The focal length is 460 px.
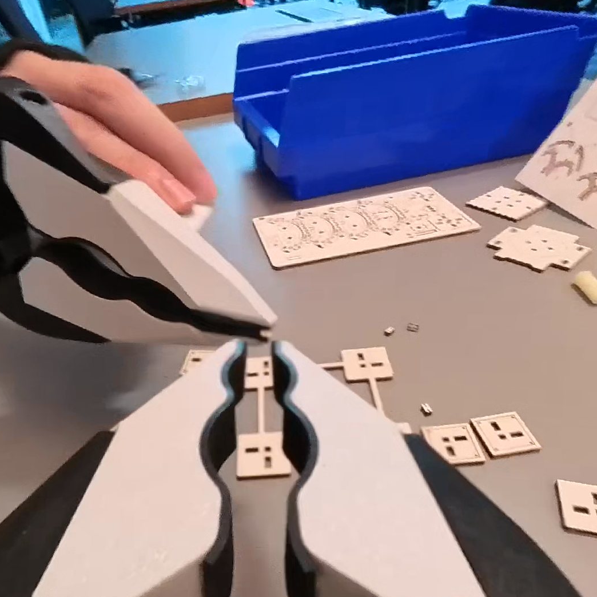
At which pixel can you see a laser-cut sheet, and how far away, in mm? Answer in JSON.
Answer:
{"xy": [363, 226], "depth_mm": 405}

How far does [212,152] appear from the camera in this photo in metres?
0.602

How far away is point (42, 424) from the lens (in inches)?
9.26

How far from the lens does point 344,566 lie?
0.063m

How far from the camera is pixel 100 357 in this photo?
28.2 centimetres

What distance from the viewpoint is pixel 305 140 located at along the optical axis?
1.407ft

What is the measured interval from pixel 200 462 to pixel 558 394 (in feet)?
0.716

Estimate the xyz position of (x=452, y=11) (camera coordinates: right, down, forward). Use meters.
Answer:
(0.172, -0.322, 0.632)

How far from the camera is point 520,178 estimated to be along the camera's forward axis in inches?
17.27

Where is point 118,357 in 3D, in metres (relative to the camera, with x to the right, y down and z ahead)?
(-0.116, 0.039, 0.281)

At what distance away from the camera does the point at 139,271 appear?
0.152 m

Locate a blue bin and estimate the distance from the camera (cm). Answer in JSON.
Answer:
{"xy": [411, 98], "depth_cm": 43.8}

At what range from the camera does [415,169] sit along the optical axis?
48.4cm
